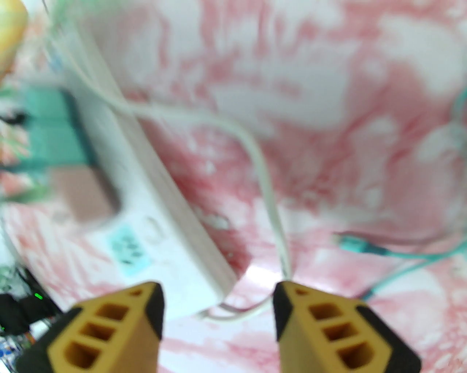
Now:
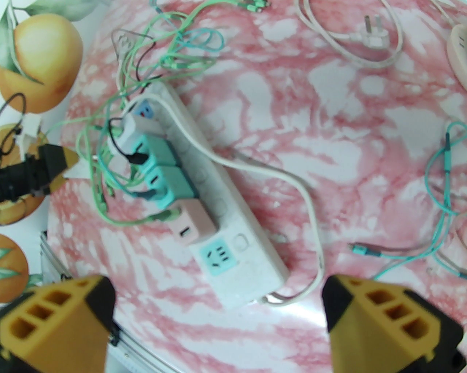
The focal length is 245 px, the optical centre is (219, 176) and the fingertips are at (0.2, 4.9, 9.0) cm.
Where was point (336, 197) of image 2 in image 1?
[309, 154]
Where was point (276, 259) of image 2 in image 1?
[209, 258]
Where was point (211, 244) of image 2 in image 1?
[116, 231]
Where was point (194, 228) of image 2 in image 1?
[70, 211]
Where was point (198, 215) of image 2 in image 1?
[81, 190]
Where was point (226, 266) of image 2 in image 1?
[140, 265]
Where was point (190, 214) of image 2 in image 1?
[67, 191]
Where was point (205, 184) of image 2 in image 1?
[103, 143]
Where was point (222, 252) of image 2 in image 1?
[131, 245]
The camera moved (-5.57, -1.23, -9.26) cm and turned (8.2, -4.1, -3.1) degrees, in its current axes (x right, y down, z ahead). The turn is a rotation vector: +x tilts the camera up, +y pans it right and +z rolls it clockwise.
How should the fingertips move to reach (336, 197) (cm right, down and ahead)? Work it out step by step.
In image 1: (309, 154)
Lens distortion: small
With the camera's turn undone = (309, 154) rotated by (-8.2, 4.1, 3.1) degrees = (330, 195)
Disparity in x = 330 - 336 = -6 px, too small to triangulate
Estimated depth ≈ 22.1 cm
Right of the camera ≈ 11.7 cm
Down from the camera ≈ 2.1 cm
From the fingertips = (right, down, depth) - fingertips = (11.7, 2.1, 22.1) - (0.2, 4.9, 9.0) = (11.5, -2.8, 13.1) cm
Is that point where the fingertips would close? no
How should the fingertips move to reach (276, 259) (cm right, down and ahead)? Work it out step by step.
In image 1: (209, 258)
Lens distortion: too large to triangulate
Estimated depth ≈ 22.7 cm
Right of the camera ≈ 5.7 cm
Down from the camera ≈ 8.3 cm
From the fingertips = (right, down, depth) - fingertips = (5.7, 8.3, 22.7) - (0.2, 4.9, 9.0) = (5.5, 3.4, 13.7) cm
Is that point where the fingertips would close? no
